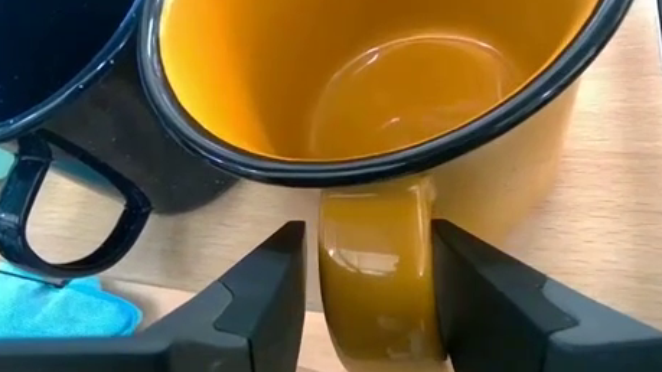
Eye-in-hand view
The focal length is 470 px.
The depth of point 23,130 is 12.7 cm.
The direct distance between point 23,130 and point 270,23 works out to 7.6 cm.
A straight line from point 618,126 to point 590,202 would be 3.0 cm long.
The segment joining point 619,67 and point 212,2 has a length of 14.5 cm.
